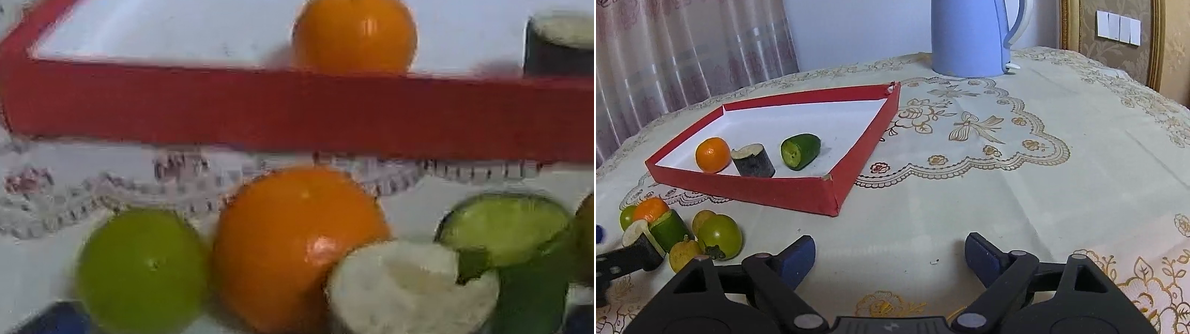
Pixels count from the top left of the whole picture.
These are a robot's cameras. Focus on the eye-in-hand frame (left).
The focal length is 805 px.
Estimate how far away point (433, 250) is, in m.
0.17
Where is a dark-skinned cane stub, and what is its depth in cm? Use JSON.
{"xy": [572, 44], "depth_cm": 24.9}
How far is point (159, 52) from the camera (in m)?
0.33
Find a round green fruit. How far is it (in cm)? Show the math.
Location: (143, 276)
Opposite edges: (71, 277), (214, 277)
Size in the image = 214 - 71 = 143 px
Actual size ≈ 3.5 cm
Depth = focal length * actual size / size in the image = 805 * 3.5 / 143 = 19.7 cm
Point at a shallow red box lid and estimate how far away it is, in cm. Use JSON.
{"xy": [431, 124], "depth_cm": 24.6}
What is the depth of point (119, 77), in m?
0.25
